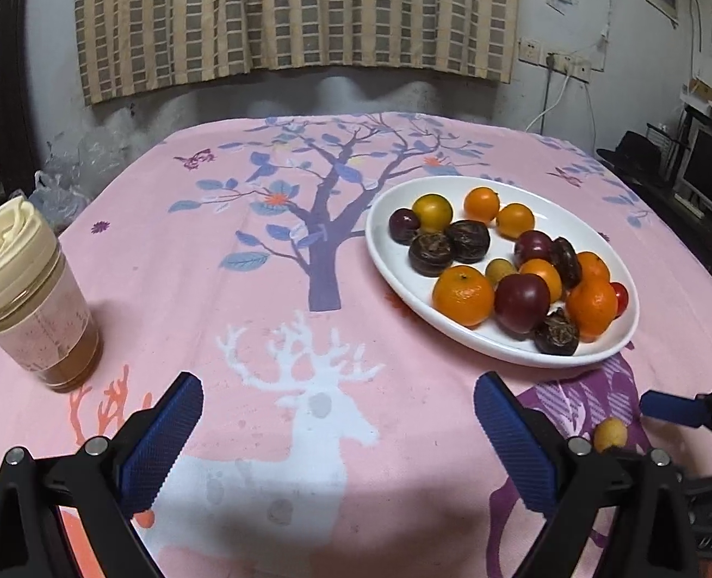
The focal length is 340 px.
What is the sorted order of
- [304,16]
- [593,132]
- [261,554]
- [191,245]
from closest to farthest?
[261,554], [191,245], [304,16], [593,132]

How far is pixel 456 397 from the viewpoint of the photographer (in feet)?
0.618

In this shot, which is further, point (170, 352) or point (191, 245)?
point (191, 245)

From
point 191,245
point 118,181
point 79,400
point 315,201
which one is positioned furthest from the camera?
point 118,181

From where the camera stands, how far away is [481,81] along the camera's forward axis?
914 millimetres

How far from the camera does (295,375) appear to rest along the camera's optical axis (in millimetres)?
198

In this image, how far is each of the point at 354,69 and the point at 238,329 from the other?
975mm

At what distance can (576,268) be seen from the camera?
0.720 ft

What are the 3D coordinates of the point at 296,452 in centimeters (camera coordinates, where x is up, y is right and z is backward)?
(-8.7, -3.1, -16.2)

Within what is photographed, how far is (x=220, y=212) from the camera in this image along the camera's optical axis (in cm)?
33.1

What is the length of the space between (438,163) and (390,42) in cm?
63.0

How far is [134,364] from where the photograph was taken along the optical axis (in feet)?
0.618

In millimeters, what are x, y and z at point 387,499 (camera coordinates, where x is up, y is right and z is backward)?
(-106, 17, -145)

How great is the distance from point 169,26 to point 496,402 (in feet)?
3.949

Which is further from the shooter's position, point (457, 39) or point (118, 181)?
point (457, 39)

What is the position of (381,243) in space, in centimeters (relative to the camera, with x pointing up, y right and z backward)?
(3.6, 2.0, -26.3)

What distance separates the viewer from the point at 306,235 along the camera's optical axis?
1.008 feet

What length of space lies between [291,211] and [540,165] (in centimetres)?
45.0

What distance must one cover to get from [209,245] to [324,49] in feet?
2.632

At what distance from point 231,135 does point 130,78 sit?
648 mm

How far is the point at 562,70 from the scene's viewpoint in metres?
0.855

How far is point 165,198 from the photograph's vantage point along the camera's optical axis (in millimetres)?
351
